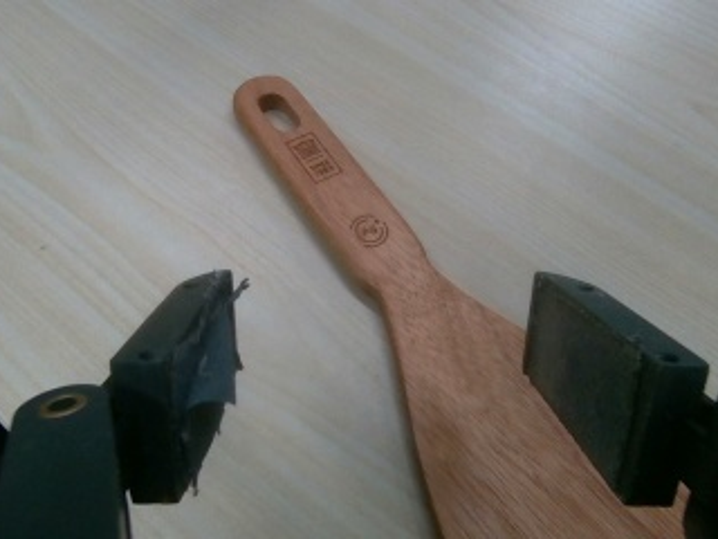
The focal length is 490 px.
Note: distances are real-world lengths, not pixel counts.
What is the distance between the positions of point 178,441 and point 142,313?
0.280 ft

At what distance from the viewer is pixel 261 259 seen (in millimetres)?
154

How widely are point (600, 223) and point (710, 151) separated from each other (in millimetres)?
67

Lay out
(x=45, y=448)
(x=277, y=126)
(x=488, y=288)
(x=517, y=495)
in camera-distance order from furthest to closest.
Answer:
(x=277, y=126)
(x=488, y=288)
(x=517, y=495)
(x=45, y=448)

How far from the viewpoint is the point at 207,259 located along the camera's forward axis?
0.152 metres

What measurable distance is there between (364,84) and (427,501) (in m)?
0.151

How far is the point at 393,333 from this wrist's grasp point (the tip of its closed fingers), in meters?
0.030

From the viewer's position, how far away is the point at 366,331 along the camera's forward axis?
147 millimetres

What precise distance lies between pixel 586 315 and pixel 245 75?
15.9cm

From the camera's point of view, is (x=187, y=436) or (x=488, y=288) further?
(x=488, y=288)

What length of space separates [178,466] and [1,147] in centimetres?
15.3

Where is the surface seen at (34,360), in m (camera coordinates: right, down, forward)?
(-0.091, 0.025, 0.131)

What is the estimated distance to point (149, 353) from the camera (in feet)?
0.217

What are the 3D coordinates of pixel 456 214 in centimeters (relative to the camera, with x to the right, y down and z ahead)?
(3.4, -1.9, 17.1)

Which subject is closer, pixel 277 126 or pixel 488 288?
pixel 488 288

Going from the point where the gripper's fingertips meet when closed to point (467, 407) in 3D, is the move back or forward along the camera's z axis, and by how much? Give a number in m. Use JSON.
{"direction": "forward", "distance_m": 0.021}

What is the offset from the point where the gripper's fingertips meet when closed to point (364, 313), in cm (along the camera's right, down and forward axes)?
(-0.2, 0.7, 3.8)

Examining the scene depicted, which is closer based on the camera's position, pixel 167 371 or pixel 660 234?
pixel 167 371

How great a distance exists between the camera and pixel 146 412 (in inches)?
2.54

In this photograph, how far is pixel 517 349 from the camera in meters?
0.143

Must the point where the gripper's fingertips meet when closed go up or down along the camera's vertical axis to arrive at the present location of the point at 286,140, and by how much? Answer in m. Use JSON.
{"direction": "up", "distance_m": 0.051}

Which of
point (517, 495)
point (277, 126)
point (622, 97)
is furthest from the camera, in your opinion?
point (622, 97)

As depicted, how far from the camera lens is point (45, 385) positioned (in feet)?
0.422

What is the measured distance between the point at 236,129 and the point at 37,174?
0.069 m

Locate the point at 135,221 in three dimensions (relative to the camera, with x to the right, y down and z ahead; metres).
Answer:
(-0.073, -0.016, 0.155)

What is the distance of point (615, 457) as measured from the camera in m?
0.075

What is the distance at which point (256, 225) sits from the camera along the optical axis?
160 mm
